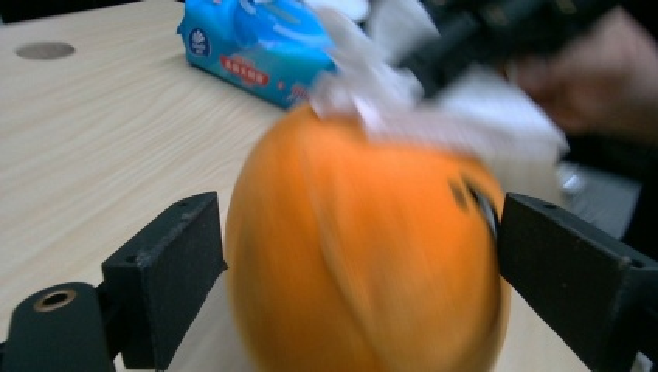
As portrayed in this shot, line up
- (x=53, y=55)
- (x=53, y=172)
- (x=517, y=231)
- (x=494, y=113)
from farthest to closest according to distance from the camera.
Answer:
1. (x=53, y=55)
2. (x=53, y=172)
3. (x=494, y=113)
4. (x=517, y=231)

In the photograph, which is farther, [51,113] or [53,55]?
[53,55]

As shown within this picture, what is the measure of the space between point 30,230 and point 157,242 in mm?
179

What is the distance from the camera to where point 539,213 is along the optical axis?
78 mm

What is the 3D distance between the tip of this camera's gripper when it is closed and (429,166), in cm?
2.7

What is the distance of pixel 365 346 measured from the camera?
0.244 ft

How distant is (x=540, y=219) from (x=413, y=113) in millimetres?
52

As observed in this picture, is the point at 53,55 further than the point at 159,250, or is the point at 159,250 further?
the point at 53,55

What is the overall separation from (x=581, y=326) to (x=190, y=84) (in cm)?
35.5

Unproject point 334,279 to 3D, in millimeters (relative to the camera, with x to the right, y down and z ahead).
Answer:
(1, 20, 74)

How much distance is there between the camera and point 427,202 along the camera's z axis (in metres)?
0.10

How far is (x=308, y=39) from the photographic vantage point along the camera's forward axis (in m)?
0.31

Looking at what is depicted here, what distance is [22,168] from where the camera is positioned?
220 mm

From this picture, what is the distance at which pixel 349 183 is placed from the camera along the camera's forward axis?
0.09 metres

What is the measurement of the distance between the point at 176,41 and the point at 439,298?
449 mm

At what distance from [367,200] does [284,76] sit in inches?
9.32

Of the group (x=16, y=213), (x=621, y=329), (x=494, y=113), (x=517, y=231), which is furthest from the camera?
(x=16, y=213)

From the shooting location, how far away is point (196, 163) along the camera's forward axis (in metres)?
0.25

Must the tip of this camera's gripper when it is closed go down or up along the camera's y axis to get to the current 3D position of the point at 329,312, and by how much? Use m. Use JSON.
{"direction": "down", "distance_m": 0.020}

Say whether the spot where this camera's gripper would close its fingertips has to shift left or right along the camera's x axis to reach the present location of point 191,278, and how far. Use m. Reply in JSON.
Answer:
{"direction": "left", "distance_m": 0.041}

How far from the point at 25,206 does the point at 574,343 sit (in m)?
0.26

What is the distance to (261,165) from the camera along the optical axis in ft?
0.30

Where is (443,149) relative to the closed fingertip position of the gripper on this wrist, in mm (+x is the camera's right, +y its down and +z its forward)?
(29, -20, 0)

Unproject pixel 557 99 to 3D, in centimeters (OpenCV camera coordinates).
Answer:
(13.2, -5.0, 19.2)

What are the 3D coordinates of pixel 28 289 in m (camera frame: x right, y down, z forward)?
(-0.146, 0.050, 0.162)

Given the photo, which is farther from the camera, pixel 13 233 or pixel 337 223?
pixel 13 233

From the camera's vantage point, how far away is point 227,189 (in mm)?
234
